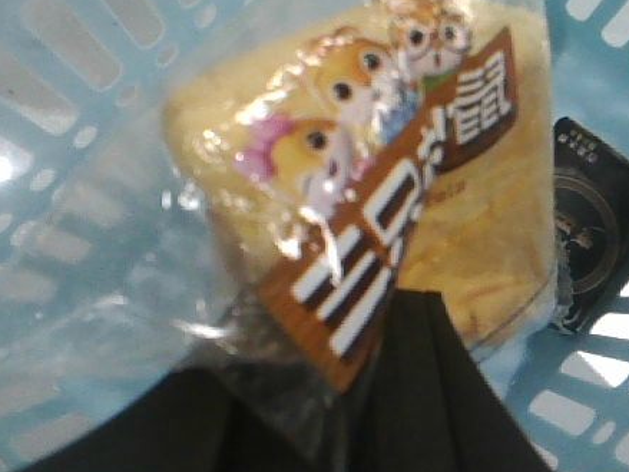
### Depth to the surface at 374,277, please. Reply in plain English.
9.9 cm or so.

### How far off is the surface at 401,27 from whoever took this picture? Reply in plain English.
The depth is 12.1 cm.

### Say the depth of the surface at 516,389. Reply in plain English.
Looks like 27.8 cm.

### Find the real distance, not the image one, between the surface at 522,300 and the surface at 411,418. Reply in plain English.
Close to 8.1 cm.

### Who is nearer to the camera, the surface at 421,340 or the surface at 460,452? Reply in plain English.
Should be the surface at 460,452.

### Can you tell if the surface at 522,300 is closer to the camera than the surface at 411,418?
No

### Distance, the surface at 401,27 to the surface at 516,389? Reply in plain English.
About 19.4 cm apart.

